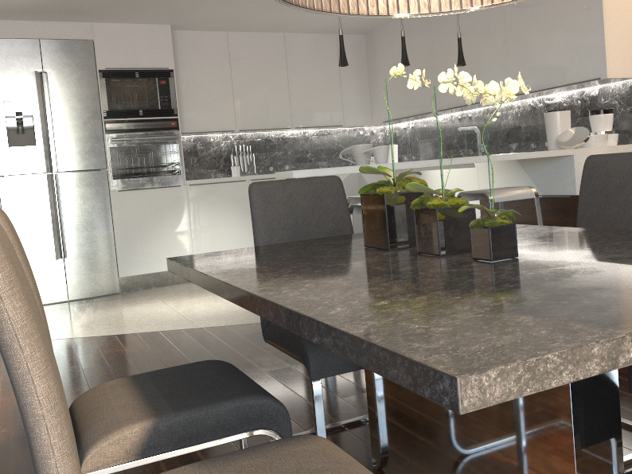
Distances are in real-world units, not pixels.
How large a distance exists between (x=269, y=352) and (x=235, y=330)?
73 cm

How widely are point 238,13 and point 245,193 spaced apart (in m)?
1.77

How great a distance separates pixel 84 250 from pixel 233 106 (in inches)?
80.0

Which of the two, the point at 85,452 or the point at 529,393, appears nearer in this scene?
the point at 529,393

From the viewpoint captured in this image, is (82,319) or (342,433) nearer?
(342,433)

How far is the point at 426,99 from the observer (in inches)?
268

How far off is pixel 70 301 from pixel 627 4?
5.28m

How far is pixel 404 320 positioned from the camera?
1.00 metres

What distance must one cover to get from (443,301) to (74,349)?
156 inches

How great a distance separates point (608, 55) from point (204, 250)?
422cm

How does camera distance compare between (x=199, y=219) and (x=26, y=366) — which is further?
(x=199, y=219)

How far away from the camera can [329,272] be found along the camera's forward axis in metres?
1.56

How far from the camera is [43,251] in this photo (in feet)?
21.6

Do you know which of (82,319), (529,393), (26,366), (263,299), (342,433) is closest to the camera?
(529,393)

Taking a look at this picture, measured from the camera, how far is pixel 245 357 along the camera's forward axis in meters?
3.96

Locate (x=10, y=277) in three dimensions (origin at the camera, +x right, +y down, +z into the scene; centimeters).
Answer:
(-33, 4, 82)

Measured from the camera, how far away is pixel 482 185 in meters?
5.52

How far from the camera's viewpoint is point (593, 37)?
15.3ft

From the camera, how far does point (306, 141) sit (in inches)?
317

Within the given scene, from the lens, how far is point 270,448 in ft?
4.29

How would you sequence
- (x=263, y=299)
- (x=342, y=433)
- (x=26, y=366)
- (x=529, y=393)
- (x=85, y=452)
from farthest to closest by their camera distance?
(x=342, y=433), (x=85, y=452), (x=263, y=299), (x=26, y=366), (x=529, y=393)

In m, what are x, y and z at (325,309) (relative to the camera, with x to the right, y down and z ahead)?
(0.02, 0.12, 1.14)

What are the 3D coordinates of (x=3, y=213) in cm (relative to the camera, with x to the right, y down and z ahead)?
(-65, -5, 157)
